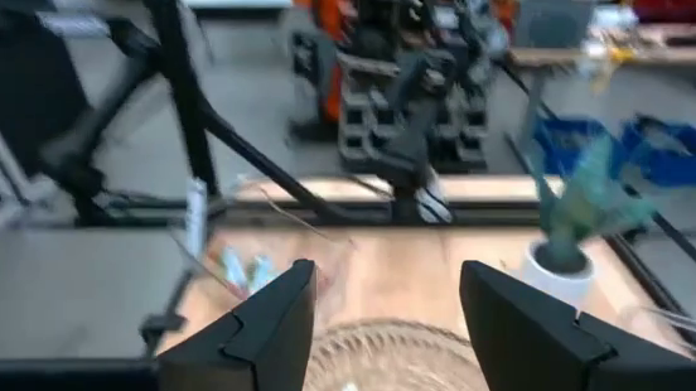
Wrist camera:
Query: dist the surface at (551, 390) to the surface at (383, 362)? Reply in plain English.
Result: That's roughly 1.6 feet.
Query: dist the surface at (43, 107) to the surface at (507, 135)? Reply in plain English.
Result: That's roughly 10.2 feet.
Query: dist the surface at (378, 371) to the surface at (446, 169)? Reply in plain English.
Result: That's roughly 6.3 feet.
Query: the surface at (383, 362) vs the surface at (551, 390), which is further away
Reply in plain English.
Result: The surface at (383, 362) is further.
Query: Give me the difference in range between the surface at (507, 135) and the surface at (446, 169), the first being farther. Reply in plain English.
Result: That's about 1.9 feet.
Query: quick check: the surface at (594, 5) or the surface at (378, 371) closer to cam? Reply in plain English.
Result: The surface at (378, 371) is closest.
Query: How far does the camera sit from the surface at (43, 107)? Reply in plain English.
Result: About 8.5 feet from the camera.
